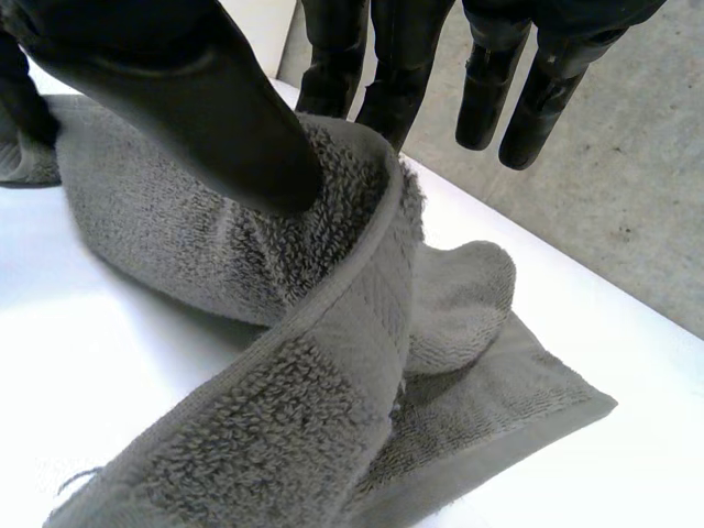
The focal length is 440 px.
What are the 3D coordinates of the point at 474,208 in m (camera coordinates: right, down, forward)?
(0.209, -0.086, 0.716)

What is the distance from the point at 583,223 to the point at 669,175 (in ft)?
0.41

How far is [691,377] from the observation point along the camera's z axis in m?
0.48

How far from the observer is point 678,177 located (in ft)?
1.90

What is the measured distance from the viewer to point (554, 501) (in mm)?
288

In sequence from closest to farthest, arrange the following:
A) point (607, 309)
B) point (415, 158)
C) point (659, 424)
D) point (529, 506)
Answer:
point (529, 506), point (659, 424), point (607, 309), point (415, 158)

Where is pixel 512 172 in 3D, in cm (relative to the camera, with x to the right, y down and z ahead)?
(27.2, -14.7, 71.8)

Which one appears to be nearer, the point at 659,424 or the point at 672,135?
the point at 659,424

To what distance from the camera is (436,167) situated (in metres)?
0.80

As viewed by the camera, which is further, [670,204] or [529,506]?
[670,204]

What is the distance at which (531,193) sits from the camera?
2.313 feet

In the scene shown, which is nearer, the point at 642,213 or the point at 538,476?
the point at 538,476

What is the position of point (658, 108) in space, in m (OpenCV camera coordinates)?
(0.420, -0.206, 0.580)

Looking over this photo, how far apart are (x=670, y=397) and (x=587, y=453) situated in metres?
0.17

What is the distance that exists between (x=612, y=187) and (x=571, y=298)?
7.81 inches

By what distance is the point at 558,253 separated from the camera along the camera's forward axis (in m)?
0.68

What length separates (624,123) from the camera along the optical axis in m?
0.61

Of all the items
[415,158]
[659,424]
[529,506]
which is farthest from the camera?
[415,158]

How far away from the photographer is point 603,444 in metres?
0.34

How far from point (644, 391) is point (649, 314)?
0.22 meters

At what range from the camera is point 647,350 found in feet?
1.66

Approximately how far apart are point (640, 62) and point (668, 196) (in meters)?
0.19

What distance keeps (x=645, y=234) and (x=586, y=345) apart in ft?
0.85
